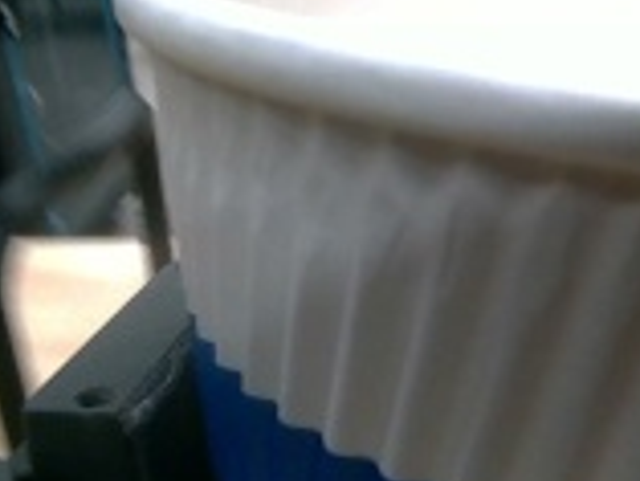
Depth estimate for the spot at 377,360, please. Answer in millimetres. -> 52 mm.
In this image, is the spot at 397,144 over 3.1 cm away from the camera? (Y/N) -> Y.
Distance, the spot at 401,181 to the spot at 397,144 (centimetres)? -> 0.2 cm.
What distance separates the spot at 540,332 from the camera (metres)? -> 0.047 m.
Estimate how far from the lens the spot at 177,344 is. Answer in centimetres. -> 8.0 cm.
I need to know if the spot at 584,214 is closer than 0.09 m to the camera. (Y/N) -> Y.
